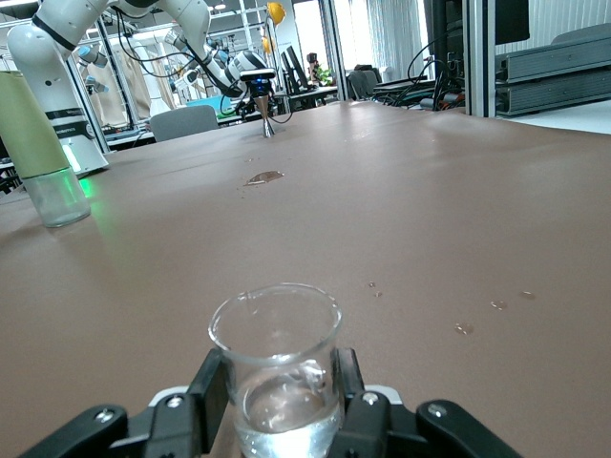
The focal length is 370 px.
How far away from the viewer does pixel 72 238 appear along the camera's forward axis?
0.523 meters

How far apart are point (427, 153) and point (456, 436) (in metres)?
0.529

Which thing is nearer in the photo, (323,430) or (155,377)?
(323,430)

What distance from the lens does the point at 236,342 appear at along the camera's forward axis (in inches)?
6.14

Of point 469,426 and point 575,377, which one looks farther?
point 575,377

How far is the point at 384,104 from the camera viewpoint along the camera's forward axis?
4.771 feet

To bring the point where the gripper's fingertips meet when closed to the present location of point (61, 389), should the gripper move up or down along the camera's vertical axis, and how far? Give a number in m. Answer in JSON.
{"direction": "down", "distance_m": 0.037}

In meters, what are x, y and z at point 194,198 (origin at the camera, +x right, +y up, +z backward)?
(-0.183, 0.051, -0.596)

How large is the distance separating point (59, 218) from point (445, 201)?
579mm

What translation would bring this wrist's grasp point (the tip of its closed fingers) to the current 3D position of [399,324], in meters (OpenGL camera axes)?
(0.065, 0.004, -0.055)

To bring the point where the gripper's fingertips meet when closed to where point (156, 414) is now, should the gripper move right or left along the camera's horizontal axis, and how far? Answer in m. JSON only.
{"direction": "left", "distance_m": 0.034}

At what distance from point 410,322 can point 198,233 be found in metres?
0.296

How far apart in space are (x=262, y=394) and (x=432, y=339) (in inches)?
4.29

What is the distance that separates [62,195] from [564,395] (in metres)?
0.670

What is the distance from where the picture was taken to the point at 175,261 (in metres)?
0.371

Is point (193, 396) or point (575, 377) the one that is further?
point (575, 377)

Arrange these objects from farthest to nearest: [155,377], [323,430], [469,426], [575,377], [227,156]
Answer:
[227,156]
[155,377]
[575,377]
[323,430]
[469,426]

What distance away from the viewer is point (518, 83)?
745mm

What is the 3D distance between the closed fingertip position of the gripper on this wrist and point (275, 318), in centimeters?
2.1

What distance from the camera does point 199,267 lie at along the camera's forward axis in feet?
1.143

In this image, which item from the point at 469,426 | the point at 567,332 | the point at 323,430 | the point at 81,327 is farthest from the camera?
the point at 81,327

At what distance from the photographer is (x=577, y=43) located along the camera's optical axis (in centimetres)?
72.0

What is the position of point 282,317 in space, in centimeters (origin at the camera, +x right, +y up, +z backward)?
(-1.1, -3.9, -16.4)

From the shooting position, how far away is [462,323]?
0.209 m

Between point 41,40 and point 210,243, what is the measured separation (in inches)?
36.30

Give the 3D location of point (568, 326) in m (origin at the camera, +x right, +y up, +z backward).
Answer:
(0.136, -0.050, -0.191)

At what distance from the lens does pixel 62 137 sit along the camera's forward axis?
1036 mm
